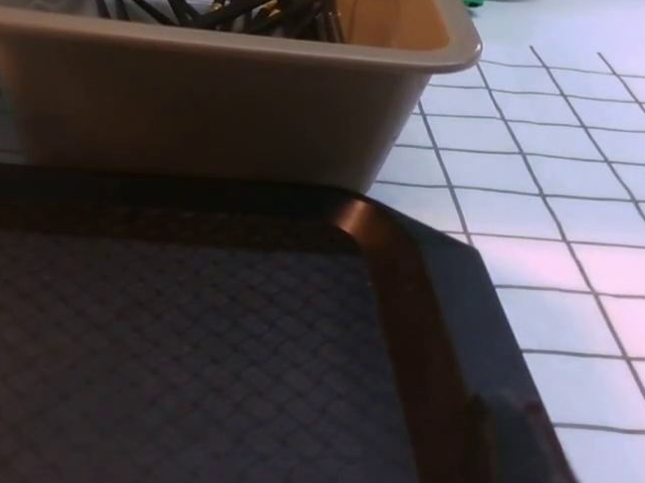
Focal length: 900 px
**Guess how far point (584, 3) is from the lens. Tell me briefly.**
Estimated at 74.2 cm.

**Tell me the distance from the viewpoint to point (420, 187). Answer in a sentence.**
It's 47.2 cm away.

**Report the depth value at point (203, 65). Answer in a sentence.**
It's about 36.7 cm away.

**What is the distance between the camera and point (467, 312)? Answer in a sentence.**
I'd say 33.9 cm.

